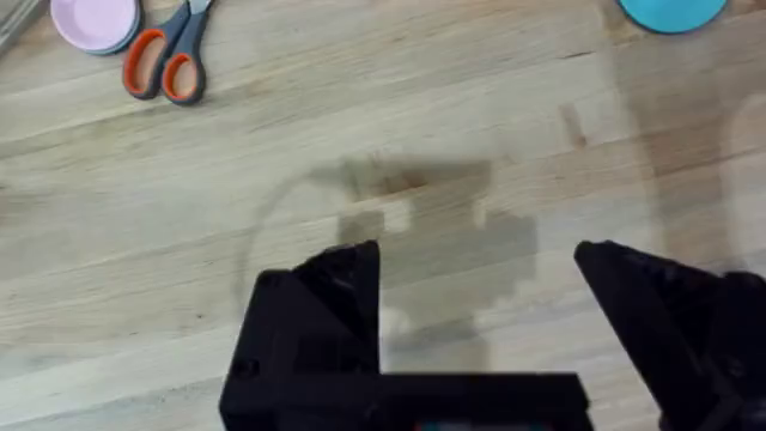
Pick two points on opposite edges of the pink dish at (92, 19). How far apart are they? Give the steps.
Actual span: about 7.8 cm
Opposite edges: (56, 28), (141, 28)
Span in pixels = 141 - 56 = 85 px
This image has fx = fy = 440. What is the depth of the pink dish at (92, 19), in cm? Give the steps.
Distance from the camera = focal length * actual span / span in pixels = 440 * 7.8 / 85 = 40.4 cm
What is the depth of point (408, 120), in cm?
43.2
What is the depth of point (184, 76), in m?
0.428
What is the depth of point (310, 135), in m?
0.433
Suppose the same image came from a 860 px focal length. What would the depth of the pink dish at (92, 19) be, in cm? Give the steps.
Distance from the camera = focal length * actual span / span in pixels = 860 * 7.8 / 85 = 78.9 cm
